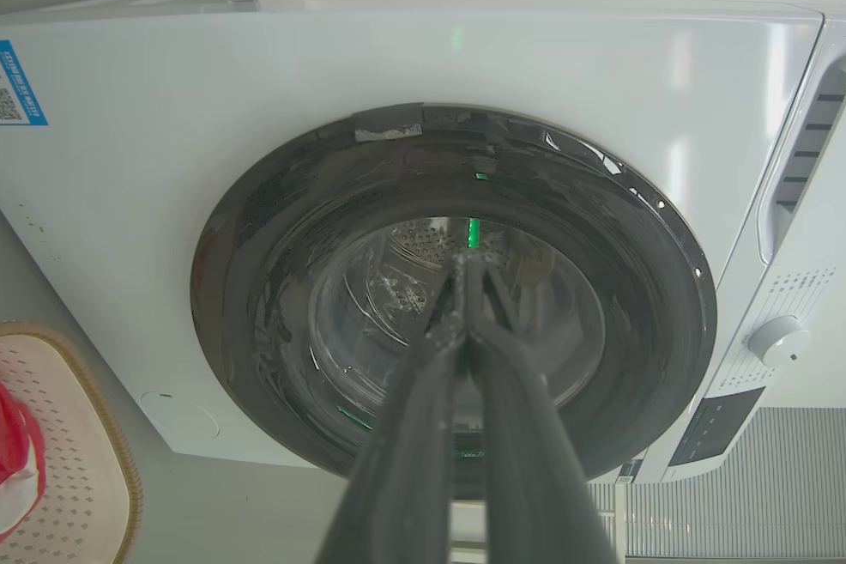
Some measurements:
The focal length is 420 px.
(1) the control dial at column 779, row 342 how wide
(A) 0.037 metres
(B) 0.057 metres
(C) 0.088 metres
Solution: (B)
